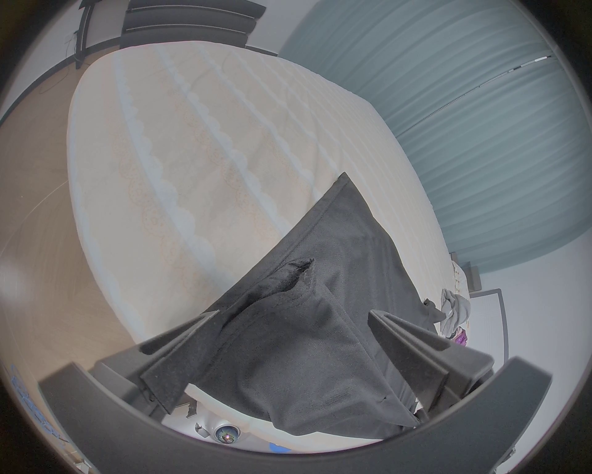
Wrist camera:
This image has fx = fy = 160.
The actual distance between pixel (208, 238) and pixel (332, 92) is close to 63 cm.
The z-distance from the camera to pixel (332, 92) is 44 cm.
The range from the camera to pixel (180, 307) is 9 cm.
Pixel (422, 234) and pixel (205, 279) differ in depth, and the closer of them is pixel (205, 279).
From the viewpoint of this photo, pixel (208, 238) is 12 cm away.
